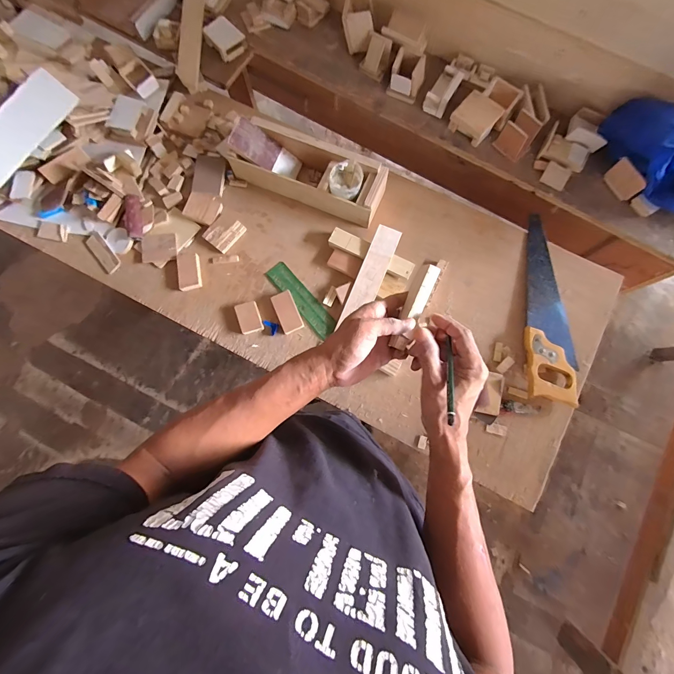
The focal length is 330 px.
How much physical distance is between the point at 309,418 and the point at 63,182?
74.6cm

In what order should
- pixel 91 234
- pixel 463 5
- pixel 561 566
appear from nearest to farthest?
1. pixel 91 234
2. pixel 463 5
3. pixel 561 566

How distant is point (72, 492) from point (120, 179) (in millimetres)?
718

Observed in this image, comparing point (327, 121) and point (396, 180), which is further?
point (327, 121)

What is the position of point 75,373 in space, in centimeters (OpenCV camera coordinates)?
(-104.4, 14.4, 137.6)

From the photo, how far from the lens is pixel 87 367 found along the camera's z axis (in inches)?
54.38

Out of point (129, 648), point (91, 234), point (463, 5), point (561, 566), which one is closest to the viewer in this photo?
point (129, 648)

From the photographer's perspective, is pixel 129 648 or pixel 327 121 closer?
pixel 129 648

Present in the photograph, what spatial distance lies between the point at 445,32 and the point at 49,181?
104.0 centimetres

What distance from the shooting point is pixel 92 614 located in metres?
0.167

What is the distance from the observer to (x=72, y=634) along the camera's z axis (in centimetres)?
15.8

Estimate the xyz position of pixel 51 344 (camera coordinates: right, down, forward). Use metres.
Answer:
(-1.181, 0.029, 1.422)

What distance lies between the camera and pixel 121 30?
2.784ft

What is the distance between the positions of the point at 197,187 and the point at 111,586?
2.443 feet

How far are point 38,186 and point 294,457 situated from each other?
822mm

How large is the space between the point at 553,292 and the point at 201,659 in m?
0.779

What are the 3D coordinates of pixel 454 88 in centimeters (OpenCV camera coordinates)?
(26.0, -54.9, 71.4)

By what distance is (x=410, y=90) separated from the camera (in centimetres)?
73.5

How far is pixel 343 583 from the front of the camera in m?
0.238

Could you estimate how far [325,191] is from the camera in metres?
0.675

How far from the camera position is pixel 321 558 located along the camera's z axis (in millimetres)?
249

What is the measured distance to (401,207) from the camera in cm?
73.4
